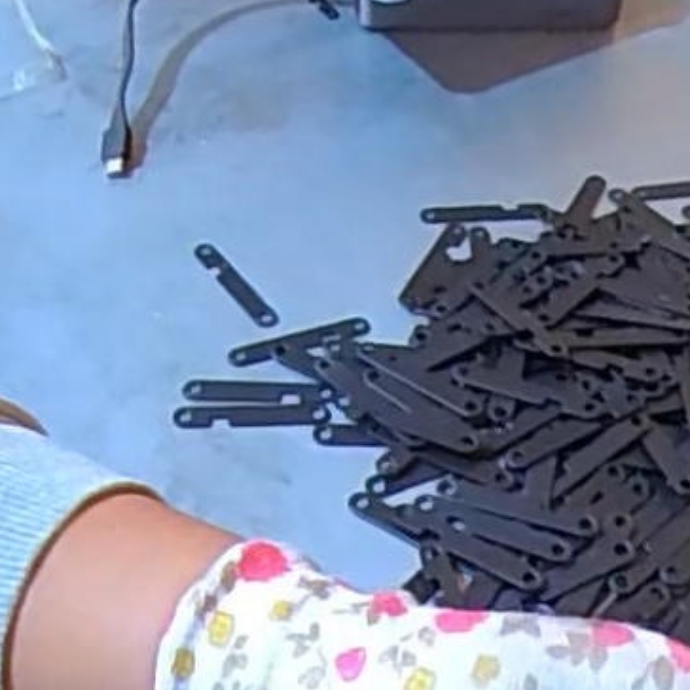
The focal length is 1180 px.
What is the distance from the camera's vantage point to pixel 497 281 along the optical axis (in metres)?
0.439

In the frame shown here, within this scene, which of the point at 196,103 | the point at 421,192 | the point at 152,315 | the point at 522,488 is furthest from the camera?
the point at 196,103

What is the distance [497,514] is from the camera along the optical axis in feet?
1.213

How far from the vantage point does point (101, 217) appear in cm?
47.8

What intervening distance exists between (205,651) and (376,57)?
0.375 metres

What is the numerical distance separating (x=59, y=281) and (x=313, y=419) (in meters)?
0.119

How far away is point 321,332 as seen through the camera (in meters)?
0.426

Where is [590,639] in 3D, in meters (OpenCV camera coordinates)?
(0.049, 0.059, 0.234)

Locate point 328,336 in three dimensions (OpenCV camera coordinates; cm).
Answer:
(-0.6, -0.3, 42.4)

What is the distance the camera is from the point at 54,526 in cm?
28.0

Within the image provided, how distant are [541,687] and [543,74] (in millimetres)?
383

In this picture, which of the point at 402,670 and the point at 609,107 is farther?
the point at 609,107

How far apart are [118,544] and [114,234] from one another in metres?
0.213

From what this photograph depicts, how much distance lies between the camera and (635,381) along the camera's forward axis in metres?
0.401

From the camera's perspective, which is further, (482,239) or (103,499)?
(482,239)

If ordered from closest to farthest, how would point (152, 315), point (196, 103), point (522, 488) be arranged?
1. point (522, 488)
2. point (152, 315)
3. point (196, 103)

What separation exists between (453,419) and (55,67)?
0.269 m

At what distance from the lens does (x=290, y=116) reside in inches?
20.83

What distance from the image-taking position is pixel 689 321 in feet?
1.374

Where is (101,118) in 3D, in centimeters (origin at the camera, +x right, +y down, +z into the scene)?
(-10.6, -9.9, 51.7)

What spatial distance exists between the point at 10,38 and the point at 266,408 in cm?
27.6

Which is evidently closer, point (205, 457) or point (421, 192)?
point (205, 457)

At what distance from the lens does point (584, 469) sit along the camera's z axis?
0.381 metres
